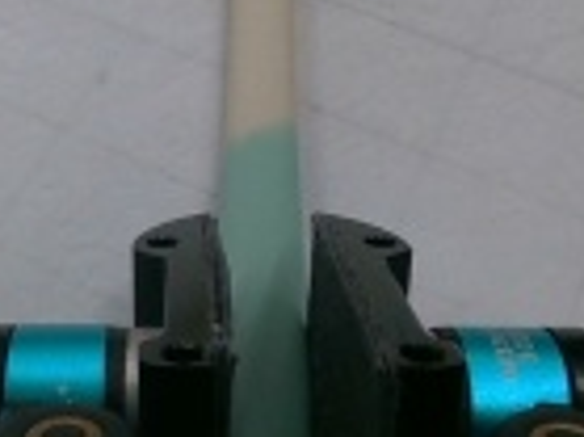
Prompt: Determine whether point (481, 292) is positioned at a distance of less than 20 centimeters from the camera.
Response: yes

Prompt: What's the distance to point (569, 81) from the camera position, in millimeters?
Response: About 140 millimeters.

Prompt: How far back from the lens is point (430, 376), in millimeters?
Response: 72 millimeters, roughly.

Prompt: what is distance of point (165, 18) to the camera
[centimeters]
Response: I'd estimate 13.8 centimeters.

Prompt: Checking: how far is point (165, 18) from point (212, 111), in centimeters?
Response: Looks like 2.0 centimeters.

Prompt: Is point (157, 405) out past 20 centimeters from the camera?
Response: no

